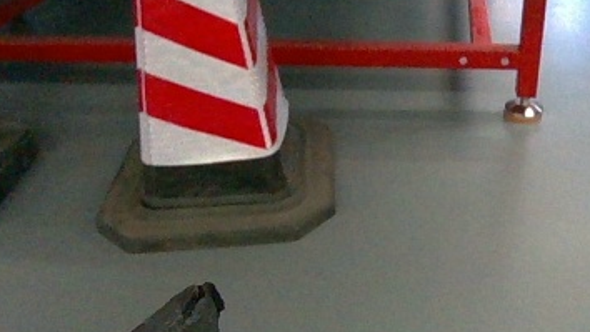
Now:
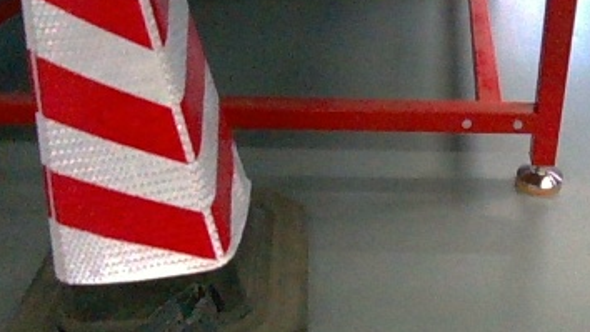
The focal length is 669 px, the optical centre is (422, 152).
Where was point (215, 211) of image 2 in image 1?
[266, 110]
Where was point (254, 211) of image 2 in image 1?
[290, 127]
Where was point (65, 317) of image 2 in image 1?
[147, 195]
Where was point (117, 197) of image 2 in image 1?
[194, 95]
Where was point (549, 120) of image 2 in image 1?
[531, 57]
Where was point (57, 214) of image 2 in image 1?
[147, 108]
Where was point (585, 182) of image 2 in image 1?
[564, 115]
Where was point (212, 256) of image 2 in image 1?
[263, 145]
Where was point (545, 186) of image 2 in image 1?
[528, 114]
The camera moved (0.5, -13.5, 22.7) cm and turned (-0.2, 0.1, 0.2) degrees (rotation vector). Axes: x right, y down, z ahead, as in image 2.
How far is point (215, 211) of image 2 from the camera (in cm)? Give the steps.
In image 1: (266, 110)
Lens distortion: small
Without the rotation = (266, 110) rotated by (0.2, -0.1, -0.2) degrees = (265, 108)
Shift in y = 108 - 211 = -103 px
Pixels from centre = 108 - 152 = -44 px
Depth = (focal length · move down - pixels from centre · move ahead) / shift = (669 · (-13.5) - (-44) · 22.7) / (-103) = (-9031.5 - (-998.8)) / (-103) = -8032.7 / (-103) = 78.0 cm
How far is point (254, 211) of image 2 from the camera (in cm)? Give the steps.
In image 1: (290, 127)
Lens distortion: small
Without the rotation = (290, 127) rotated by (0.2, -0.1, -0.2) degrees = (289, 125)
Shift in y = 125 - 211 = -86 px
Pixels from centre = 125 - 152 = -27 px
Depth = (focal length · move down - pixels from centre · move ahead) / shift = (669 · (-13.5) - (-27) · 22.7) / (-86) = (-9031.5 - (-612.9)) / (-86) = -8418.6 / (-86) = 97.9 cm
